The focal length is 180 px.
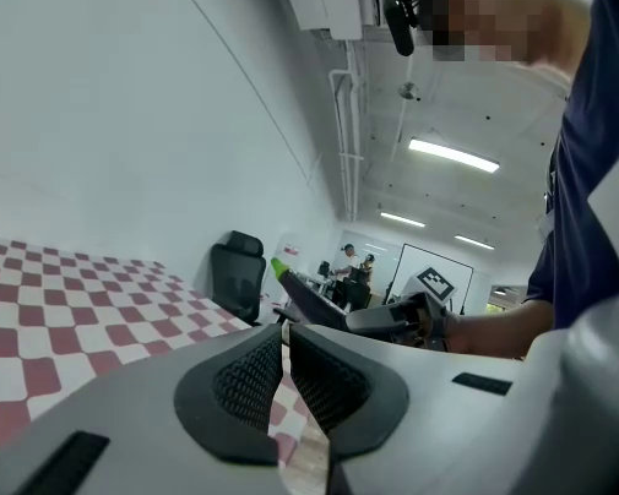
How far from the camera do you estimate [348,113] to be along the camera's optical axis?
180.9cm

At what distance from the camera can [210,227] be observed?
1.16 m

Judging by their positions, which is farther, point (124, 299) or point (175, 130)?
point (175, 130)

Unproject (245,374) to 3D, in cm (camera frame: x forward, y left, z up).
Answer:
(7.5, 2.8, -6.0)

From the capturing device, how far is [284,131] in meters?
1.61

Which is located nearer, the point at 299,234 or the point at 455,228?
the point at 299,234

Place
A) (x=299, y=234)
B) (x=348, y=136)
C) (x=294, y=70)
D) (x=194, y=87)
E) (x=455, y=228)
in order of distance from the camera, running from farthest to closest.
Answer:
(x=455, y=228) → (x=299, y=234) → (x=348, y=136) → (x=294, y=70) → (x=194, y=87)

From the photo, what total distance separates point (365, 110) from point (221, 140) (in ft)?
6.83

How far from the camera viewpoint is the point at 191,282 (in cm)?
113.6

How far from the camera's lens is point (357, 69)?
4.331ft

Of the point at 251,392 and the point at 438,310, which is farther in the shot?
the point at 438,310

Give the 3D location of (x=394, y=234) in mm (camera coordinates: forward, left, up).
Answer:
(5238, -2468, 345)

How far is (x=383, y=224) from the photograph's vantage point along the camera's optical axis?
17.431 ft

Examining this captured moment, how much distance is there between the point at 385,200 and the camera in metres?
5.31

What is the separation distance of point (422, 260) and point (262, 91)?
272.7 centimetres

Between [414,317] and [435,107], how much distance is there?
3.14 meters

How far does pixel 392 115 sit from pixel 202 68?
9.318 ft

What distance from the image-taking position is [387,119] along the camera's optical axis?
2.64m

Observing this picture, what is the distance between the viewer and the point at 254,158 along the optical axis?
134.8 centimetres

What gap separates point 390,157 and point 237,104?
3577mm

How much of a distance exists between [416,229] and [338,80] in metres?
4.76

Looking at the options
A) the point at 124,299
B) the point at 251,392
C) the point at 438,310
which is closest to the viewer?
the point at 251,392

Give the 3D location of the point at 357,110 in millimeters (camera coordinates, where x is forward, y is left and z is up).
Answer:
(1678, -555, 1446)
